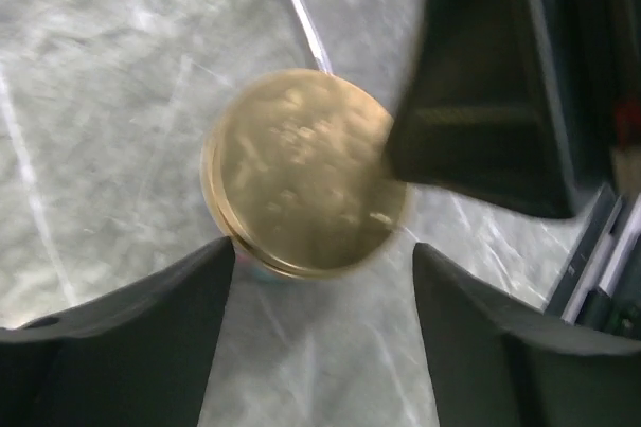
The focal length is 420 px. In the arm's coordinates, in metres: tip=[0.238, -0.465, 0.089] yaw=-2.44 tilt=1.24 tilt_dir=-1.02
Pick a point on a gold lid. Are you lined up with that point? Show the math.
Gold lid: pixel (300, 185)
Where the gripper would land if lowered vertically: (318, 252)
Error right in the image ≈ -0.008 m
Error up in the image ≈ 0.025 m
Image right, in the arm's axes = (cos(yaw), sin(yaw)) = (cos(-2.44), sin(-2.44)) = (-0.764, -0.645)
Image up, in the arm's axes = (-sin(yaw), cos(yaw)) = (0.645, -0.764)
Move = error right × image right + error up × image up = -0.008 × (-0.764, -0.645) + 0.025 × (0.645, -0.764) = (0.022, -0.014) m
Goal = tip + move = (0.238, -0.465) + (0.022, -0.014) = (0.260, -0.479) m
Length of the move = √(0.022² + (-0.014)²) = 0.026 m
Lined up (within 0.02 m)? 0.026 ≥ 0.02, so no
